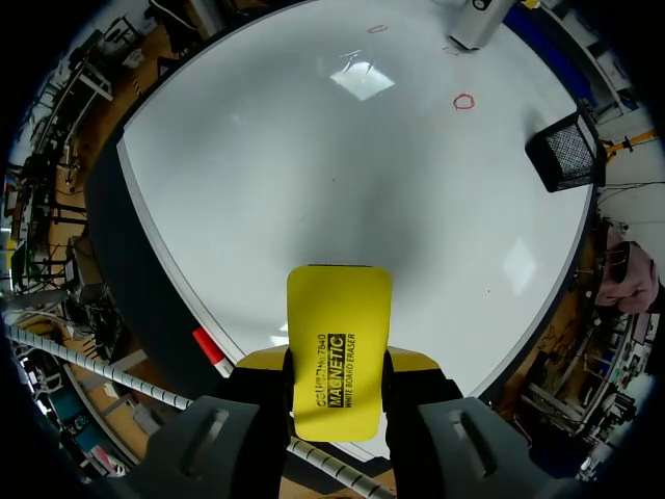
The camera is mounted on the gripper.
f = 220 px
Which lies at the greater depth: the surface at <400, 165> or the eraser at <340, 312>? Of the two, the surface at <400, 165> and the eraser at <340, 312>, the farther is the surface at <400, 165>.
Which object has the greater depth, the board at <312, 166> or the surface at <353, 430>? Of the two, the board at <312, 166> and the surface at <353, 430>, the farther is the board at <312, 166>.
When you look at this picture and think about how far things are from the camera, which would you say is nearer, the surface at <476, 169> or the surface at <391, 398>? Looking at the surface at <476, 169> and the surface at <391, 398>, what sits nearer the lens is the surface at <391, 398>.
